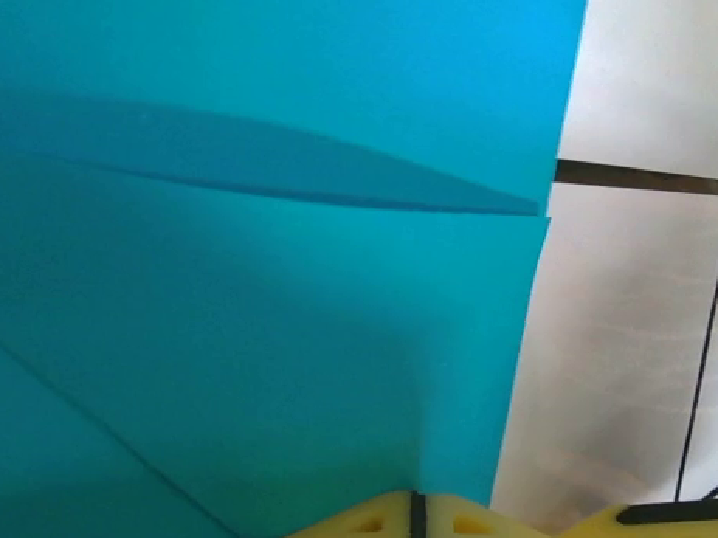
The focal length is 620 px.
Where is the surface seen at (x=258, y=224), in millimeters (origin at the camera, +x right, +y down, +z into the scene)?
(-11, -5, 69)

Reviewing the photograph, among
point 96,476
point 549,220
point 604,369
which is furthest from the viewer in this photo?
point 604,369

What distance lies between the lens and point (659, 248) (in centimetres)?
13.4

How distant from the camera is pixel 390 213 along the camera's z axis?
0.081 metres

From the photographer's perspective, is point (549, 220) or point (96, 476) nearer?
point (96, 476)

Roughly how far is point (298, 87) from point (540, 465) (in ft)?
0.286

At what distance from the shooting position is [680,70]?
0.409ft

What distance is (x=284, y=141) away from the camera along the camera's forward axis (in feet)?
0.230

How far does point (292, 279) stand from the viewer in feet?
0.240

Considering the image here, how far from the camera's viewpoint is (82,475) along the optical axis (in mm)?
62

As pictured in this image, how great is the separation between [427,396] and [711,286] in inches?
4.25

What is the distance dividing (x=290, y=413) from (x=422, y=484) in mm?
30

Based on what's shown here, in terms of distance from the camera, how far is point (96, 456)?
0.063m

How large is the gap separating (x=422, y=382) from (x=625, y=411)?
73 mm

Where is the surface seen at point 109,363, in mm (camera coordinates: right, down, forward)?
(-25, 9, 62)

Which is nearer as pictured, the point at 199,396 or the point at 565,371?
the point at 199,396

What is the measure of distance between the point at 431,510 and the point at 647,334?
8.2 centimetres

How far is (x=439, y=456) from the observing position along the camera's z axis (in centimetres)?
9.5

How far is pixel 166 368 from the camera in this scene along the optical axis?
0.066m

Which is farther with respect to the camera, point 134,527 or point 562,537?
point 562,537

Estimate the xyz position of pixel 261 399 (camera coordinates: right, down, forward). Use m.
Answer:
(-0.012, 0.016, 0.074)

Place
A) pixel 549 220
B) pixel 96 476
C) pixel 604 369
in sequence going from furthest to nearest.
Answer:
1. pixel 604 369
2. pixel 549 220
3. pixel 96 476
